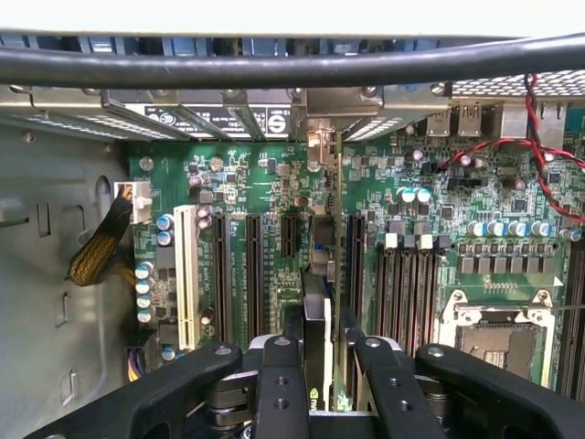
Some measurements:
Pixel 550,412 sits 74 millimeters from the camera.
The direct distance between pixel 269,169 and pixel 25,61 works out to 154 millimeters.
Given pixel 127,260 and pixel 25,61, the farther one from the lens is pixel 127,260.
